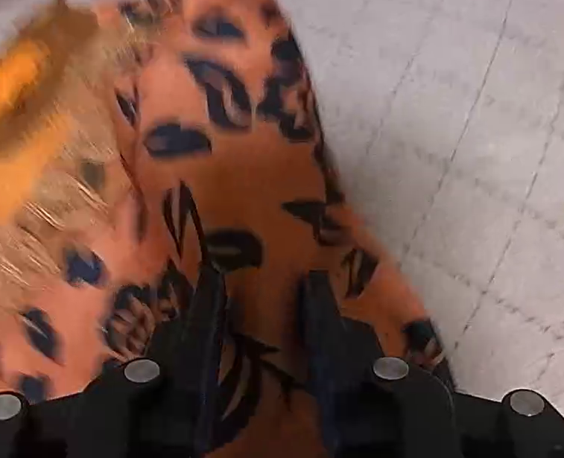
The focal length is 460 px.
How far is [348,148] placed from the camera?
0.620 ft

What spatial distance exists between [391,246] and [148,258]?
9.9cm

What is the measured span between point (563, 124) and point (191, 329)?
156 millimetres

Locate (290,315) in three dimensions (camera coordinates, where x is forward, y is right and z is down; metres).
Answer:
(0.126, 0.002, 0.024)

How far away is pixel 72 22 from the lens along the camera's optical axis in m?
0.241

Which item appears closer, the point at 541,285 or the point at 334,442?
the point at 334,442

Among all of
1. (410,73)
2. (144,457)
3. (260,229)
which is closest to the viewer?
(144,457)

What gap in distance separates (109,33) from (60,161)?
7.8 cm

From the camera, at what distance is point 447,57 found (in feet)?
0.591

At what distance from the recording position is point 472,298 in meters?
0.156

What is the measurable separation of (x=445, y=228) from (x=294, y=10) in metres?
0.136

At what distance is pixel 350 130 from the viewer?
0.191m

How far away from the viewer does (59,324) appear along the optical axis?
188 mm

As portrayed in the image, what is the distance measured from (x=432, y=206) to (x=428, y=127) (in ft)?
0.111

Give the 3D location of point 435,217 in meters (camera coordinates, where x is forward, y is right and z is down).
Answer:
(0.168, 0.058, -0.003)

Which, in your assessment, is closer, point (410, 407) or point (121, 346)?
point (410, 407)

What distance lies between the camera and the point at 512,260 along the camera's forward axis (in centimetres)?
15.3

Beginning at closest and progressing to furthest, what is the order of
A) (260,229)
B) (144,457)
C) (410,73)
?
(144,457), (260,229), (410,73)

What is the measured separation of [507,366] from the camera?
144 millimetres

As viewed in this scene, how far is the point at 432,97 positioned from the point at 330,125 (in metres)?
0.046

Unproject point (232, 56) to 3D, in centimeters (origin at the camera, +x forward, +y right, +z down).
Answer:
(14.8, -1.7, -5.9)

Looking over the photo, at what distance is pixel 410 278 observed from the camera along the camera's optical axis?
167 millimetres

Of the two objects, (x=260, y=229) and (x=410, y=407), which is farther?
(x=260, y=229)
